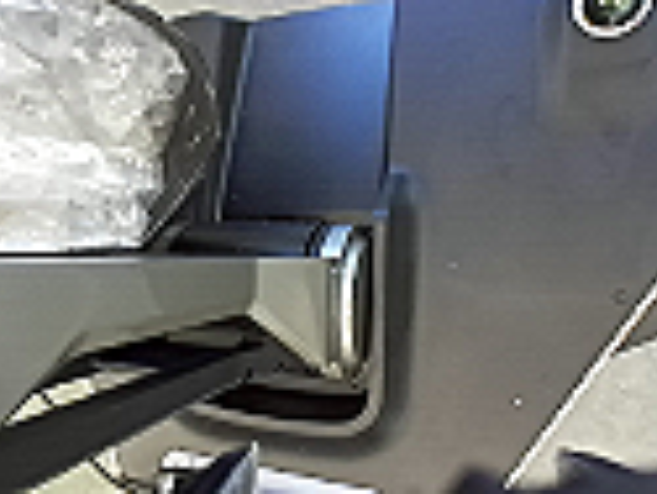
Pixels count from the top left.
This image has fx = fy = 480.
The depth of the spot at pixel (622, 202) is 346 millimetres.
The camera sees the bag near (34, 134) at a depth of 221 millimetres.
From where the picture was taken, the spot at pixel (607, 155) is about 354 millimetres away.
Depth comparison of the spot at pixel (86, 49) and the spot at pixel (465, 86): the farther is the spot at pixel (465, 86).
